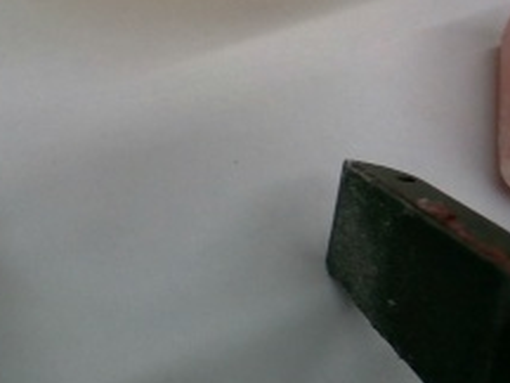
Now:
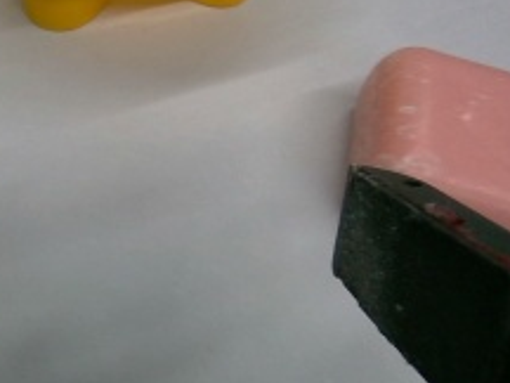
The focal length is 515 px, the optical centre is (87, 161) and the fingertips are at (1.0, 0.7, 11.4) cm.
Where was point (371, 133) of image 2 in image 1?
out of view
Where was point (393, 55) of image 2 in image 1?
out of view
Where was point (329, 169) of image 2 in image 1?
[469, 127]
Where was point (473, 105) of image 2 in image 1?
out of view
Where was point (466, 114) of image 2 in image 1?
out of view
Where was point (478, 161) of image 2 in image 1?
out of view
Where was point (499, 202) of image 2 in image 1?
out of view
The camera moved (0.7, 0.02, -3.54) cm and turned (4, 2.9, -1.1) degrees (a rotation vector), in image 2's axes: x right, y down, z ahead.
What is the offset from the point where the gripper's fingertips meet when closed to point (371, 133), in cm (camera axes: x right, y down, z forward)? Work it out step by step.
Same point in image 1: out of view, so can't triangulate
Estimated depth: about 13.9 cm
Right of the camera = (x - centre x) * depth / focal length = (371 - 87) * 13.9 / 515 = 7.7 cm
Down from the camera = (y - centre y) * depth / focal length = (133 - 161) * 13.9 / 515 = -0.8 cm
Offset = (right, down, depth) - fingertips = (7.7, -0.8, 13.9) - (1.0, 0.7, 11.4) = (6.7, -1.5, 2.5) cm
If I closed now, would that point be between the fingertips? no
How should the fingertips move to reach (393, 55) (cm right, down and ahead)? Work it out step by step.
Same point in image 1: out of view, so can't triangulate
Estimated depth: about 14.8 cm
Right of the camera = (x - centre x) * depth / focal length = (393 - 87) * 14.8 / 515 = 8.8 cm
Down from the camera = (y - centre y) * depth / focal length = (55 - 161) * 14.8 / 515 = -3.0 cm
Offset = (right, down, depth) - fingertips = (8.8, -3.0, 14.8) - (1.0, 0.7, 11.4) = (7.8, -3.7, 3.4) cm
If I closed now, would that point be between the fingertips? no
